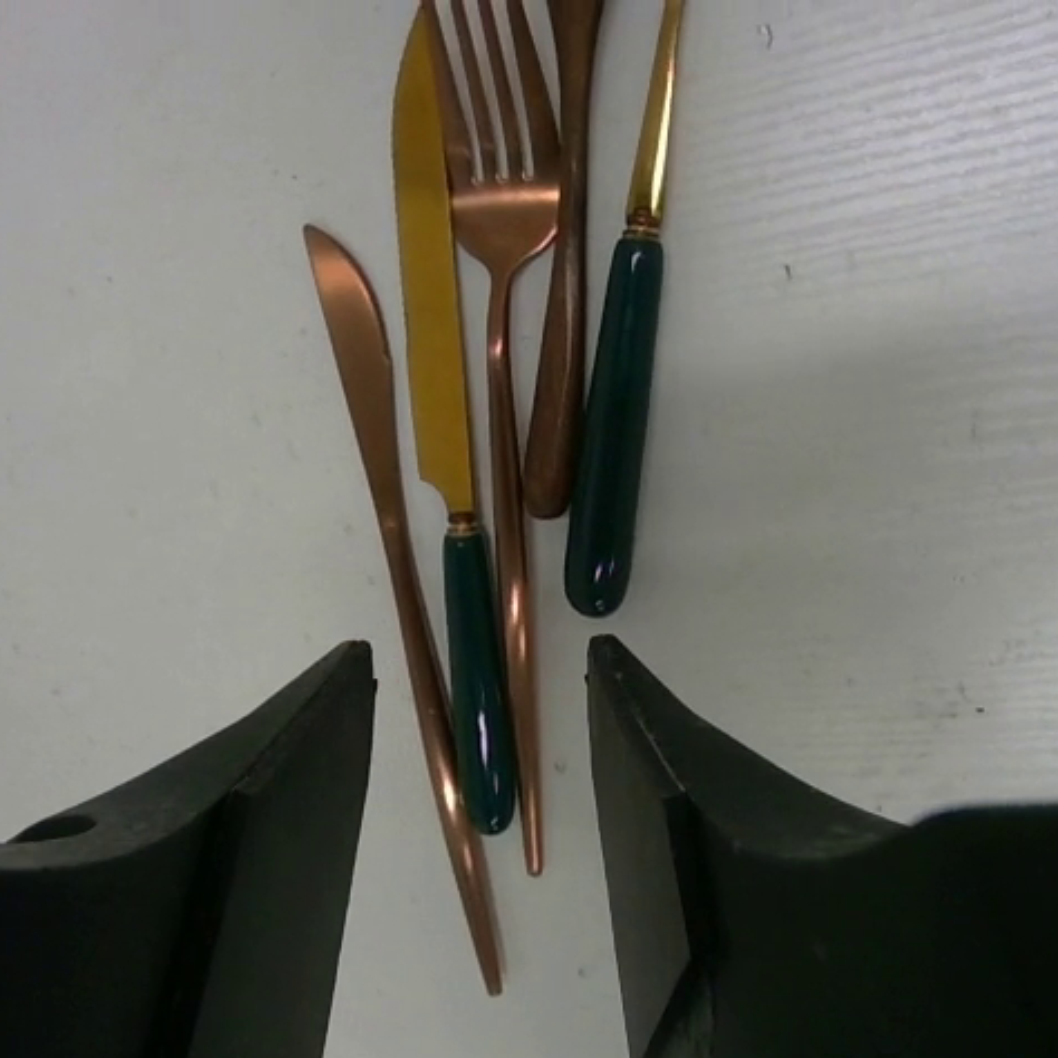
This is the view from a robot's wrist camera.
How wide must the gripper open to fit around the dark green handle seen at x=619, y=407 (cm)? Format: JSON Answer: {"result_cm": 1.3}
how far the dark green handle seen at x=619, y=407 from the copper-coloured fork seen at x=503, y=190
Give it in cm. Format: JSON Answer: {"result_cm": 5.4}
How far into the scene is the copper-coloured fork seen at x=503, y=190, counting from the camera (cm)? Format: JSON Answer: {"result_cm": 19.2}
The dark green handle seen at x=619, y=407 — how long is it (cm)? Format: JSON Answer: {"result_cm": 8.4}
